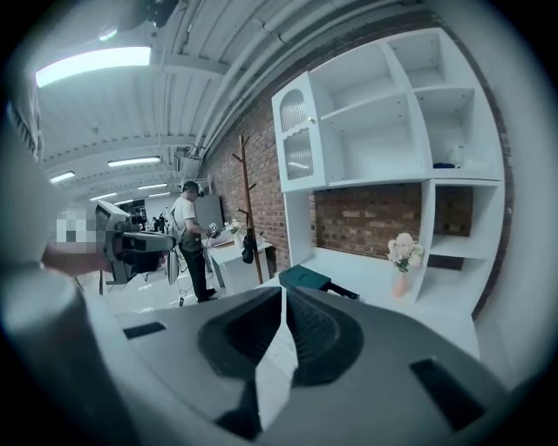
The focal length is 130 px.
How far is pixel column 183, row 135 from where the picture was taken?
[1] 220.0 cm
[2] 478.2 cm
[3] 101.2 cm
Answer: 1
Can you tell me which is farther away, pixel column 358, row 269 or pixel column 341, row 290?
[1] pixel column 341, row 290
[2] pixel column 358, row 269
Answer: 2
How far away does pixel column 343, row 234 sit from the point where this was shot?
[1] 152.9 cm
[2] 88.4 cm
[3] 264.3 cm
Answer: 2
